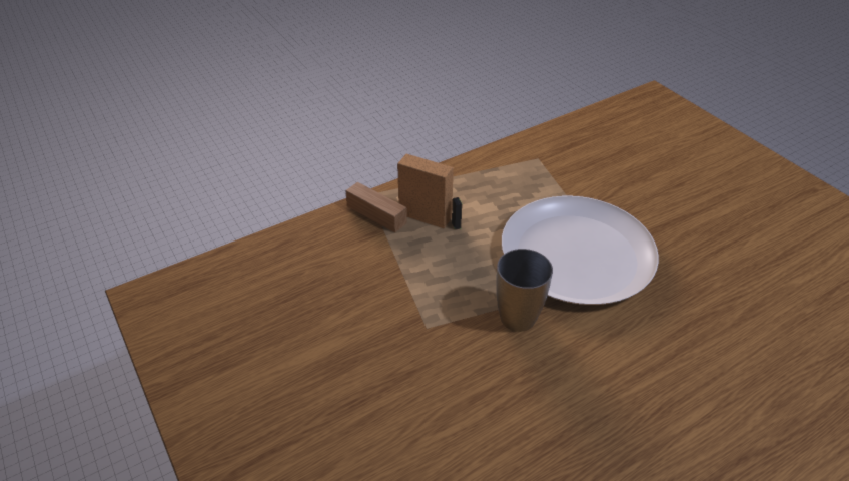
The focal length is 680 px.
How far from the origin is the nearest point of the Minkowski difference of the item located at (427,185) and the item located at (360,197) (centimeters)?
0.9

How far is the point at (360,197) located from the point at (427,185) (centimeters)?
11.7

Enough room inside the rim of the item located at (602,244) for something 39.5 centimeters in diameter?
Nope

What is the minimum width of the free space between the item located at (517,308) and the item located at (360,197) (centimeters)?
21.5

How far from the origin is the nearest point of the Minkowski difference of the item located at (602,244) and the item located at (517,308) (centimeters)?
1.2

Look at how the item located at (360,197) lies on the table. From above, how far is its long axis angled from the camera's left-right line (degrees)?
38

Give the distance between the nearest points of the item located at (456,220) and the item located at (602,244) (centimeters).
6.9

